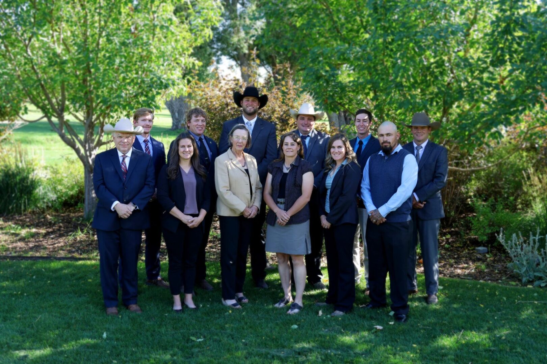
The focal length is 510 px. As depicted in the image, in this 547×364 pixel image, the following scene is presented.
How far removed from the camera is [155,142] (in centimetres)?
633

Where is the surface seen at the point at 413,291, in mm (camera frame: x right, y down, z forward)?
(1733, 1364, 6348)

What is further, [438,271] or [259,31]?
[259,31]

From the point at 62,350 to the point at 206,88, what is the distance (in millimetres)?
5758

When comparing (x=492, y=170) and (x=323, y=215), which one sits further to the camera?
(x=492, y=170)

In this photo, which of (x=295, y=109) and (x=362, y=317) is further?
(x=295, y=109)

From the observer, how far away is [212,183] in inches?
234

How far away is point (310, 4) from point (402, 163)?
435 cm

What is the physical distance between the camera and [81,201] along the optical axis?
12258mm

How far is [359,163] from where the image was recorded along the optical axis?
6098 millimetres

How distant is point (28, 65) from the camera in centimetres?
945

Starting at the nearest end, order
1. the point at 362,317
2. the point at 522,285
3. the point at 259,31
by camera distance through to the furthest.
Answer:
the point at 362,317, the point at 522,285, the point at 259,31

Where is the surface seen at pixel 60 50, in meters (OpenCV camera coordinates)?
(-3.87, -2.40, 9.29)

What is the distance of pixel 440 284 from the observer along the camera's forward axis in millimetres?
6730

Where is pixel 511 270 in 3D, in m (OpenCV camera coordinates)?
(3.48, 1.30, 7.48)

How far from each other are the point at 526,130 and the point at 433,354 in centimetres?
653

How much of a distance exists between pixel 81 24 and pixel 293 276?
6.19 metres

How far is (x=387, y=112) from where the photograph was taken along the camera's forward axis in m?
8.34

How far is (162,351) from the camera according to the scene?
4.65 m

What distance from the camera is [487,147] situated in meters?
9.84

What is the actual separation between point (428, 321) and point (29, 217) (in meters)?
9.15

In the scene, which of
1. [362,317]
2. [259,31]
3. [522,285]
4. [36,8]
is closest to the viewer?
[362,317]

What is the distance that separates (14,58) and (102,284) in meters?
6.02
